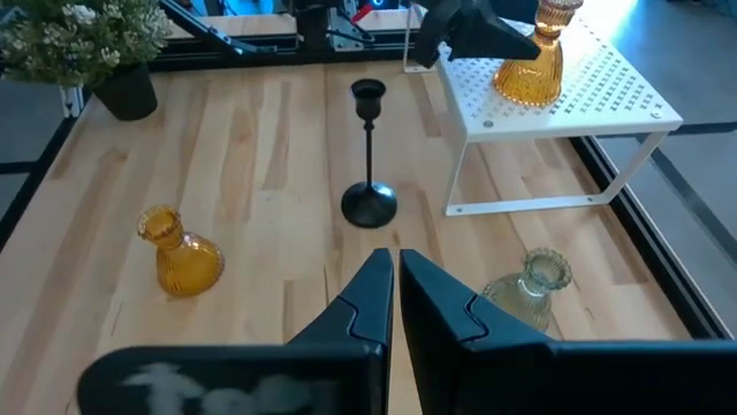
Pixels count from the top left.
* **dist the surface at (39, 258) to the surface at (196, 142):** 0.226 meters.
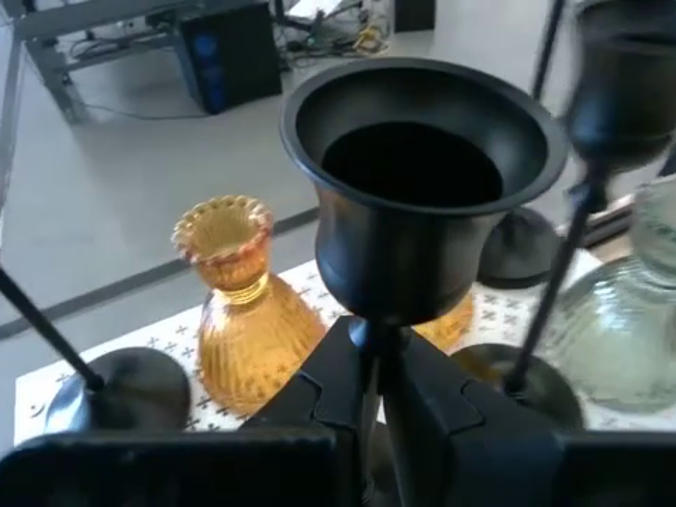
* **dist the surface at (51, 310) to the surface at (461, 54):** 2.484 meters.
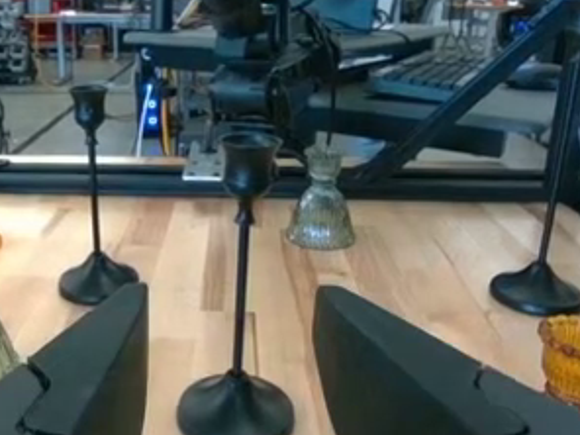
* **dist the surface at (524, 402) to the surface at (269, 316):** 0.333 meters.
